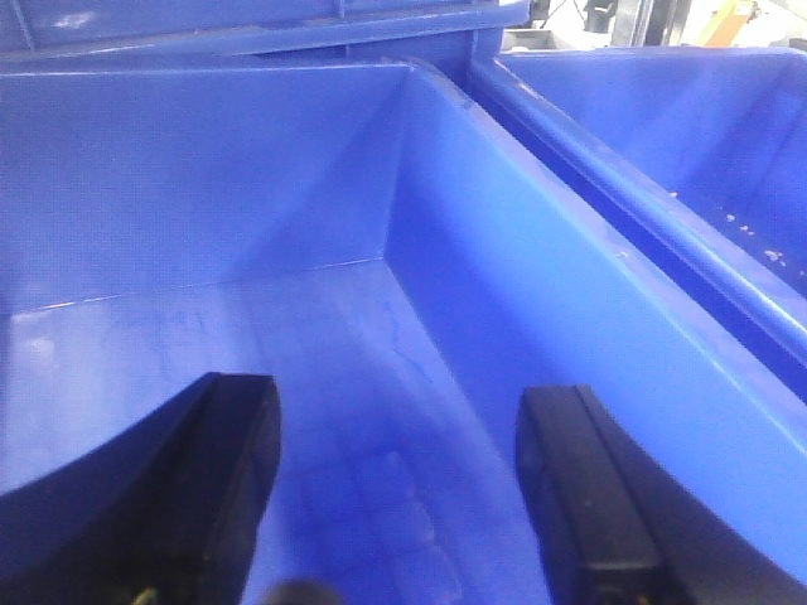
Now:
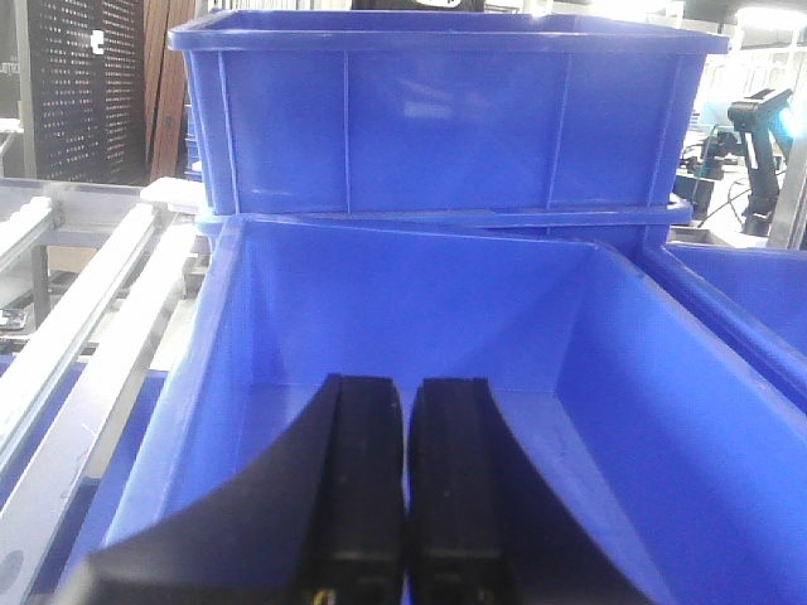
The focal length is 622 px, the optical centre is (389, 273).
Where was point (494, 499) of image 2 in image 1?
on the gripper
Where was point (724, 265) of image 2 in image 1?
[568, 74]
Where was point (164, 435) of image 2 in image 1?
out of view
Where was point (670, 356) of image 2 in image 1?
[506, 212]
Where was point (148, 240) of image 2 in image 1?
out of view
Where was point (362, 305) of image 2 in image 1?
[97, 188]
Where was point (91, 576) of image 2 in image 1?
out of view
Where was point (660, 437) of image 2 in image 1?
[500, 315]
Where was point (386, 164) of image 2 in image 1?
out of view
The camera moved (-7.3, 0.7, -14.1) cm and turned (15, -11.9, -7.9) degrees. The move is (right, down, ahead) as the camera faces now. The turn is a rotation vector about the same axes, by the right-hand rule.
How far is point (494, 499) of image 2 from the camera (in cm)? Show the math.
In image 1: it moves with the camera, so can't triangulate
Depth ~ 8.2 cm
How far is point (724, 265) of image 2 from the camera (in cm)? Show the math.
In image 1: (568, 74)
Lens distortion: small
Corrected for the turn = (568, 74) rotated by (-15, 11.9, 7.9) degrees = (724, 270)
Parallax in y = 270 - 265 = 5 px, too small to triangulate
Depth ~ 62.4 cm
